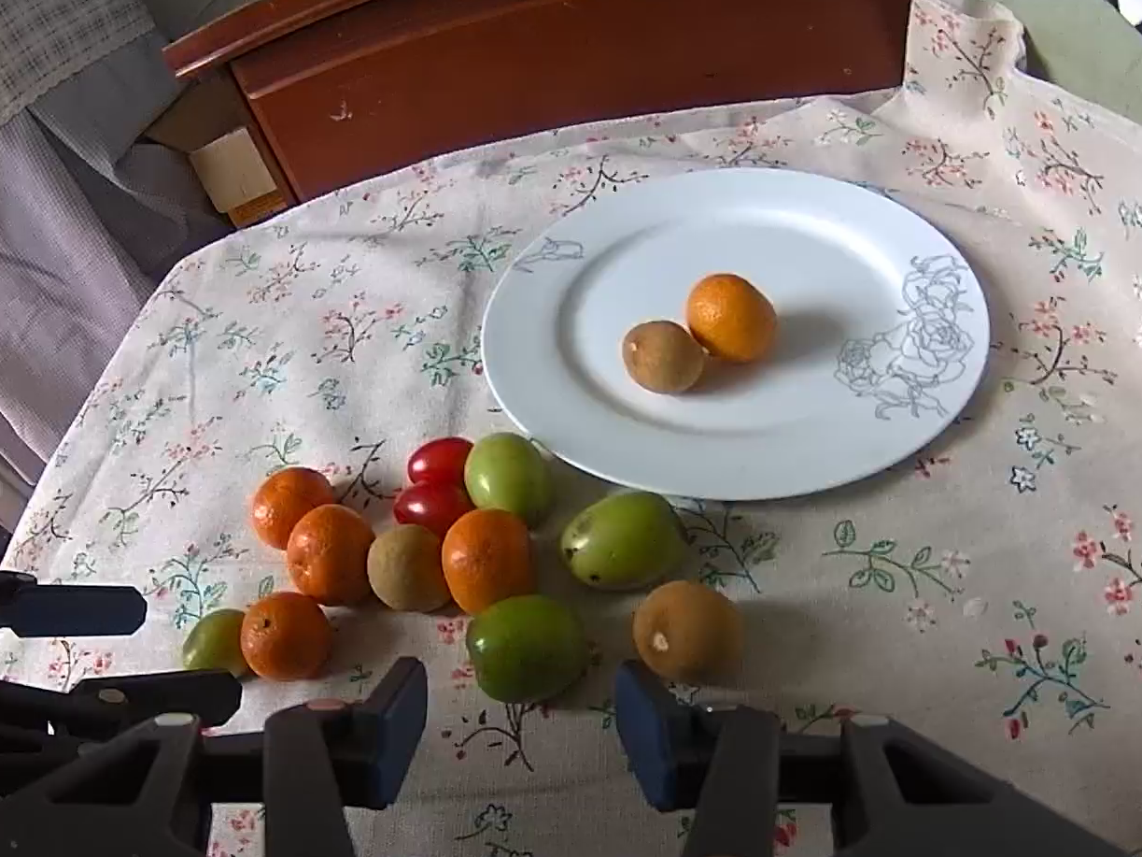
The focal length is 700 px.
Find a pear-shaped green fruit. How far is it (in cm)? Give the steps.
Position in the image: (622, 542)
Edges: (571, 568), (675, 516)
Size in the image = sqrt((675 - 571)^2 + (568 - 516)^2) = 116 px
Real size: about 3.3 cm
Distance from the camera = focal length * real size / size in the image = 700 * 3.3 / 116 = 19.9 cm
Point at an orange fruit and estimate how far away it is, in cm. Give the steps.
Position in the image: (487, 546)
Edges: (444, 573), (531, 540)
Size in the image = sqrt((531 - 444)^2 + (573 - 540)^2) = 93 px
Real size: about 2.7 cm
Distance from the camera = focal length * real size / size in the image = 700 * 2.7 / 93 = 20.3 cm
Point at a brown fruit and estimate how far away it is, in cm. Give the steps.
Position in the image: (690, 631)
Edges: (682, 680), (692, 582)
Size in the image = sqrt((692 - 682)^2 + (680 - 582)^2) = 99 px
Real size: about 2.5 cm
Distance from the camera = focal length * real size / size in the image = 700 * 2.5 / 99 = 17.7 cm
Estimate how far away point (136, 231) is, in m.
0.54
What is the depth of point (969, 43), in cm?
23.3
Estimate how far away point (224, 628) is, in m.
0.22
